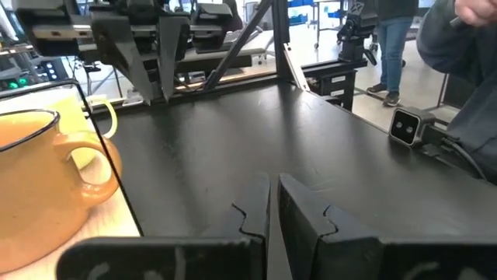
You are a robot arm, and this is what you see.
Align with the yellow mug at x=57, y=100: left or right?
The answer is left.
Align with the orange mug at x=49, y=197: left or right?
The answer is left.
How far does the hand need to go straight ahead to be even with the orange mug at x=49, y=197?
Around 0.071 m to go.
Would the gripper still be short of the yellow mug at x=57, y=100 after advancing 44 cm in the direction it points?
No.
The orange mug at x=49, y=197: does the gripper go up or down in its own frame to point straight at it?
Go down.
